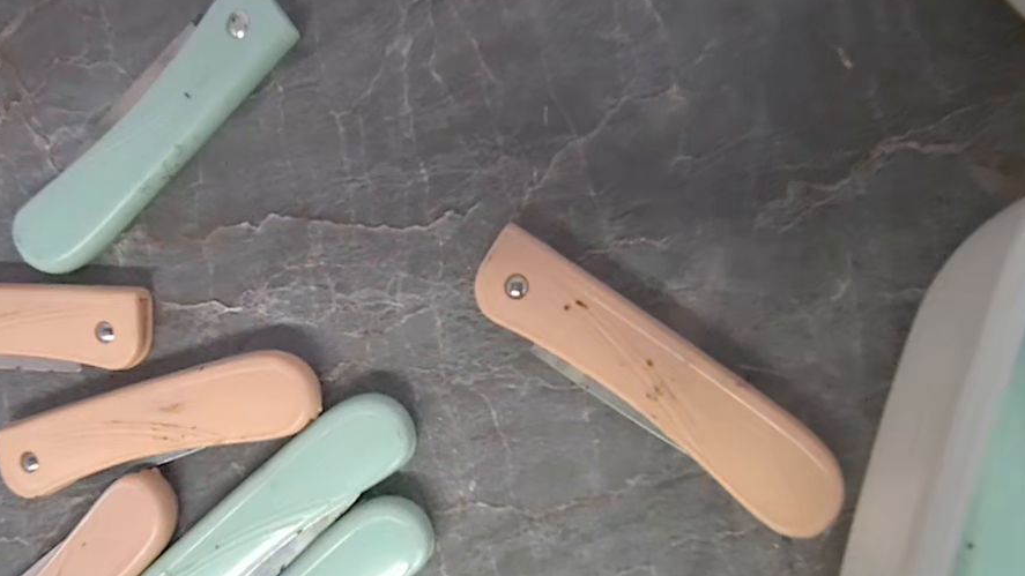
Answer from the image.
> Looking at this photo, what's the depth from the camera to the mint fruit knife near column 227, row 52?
Approximately 0.208 m.
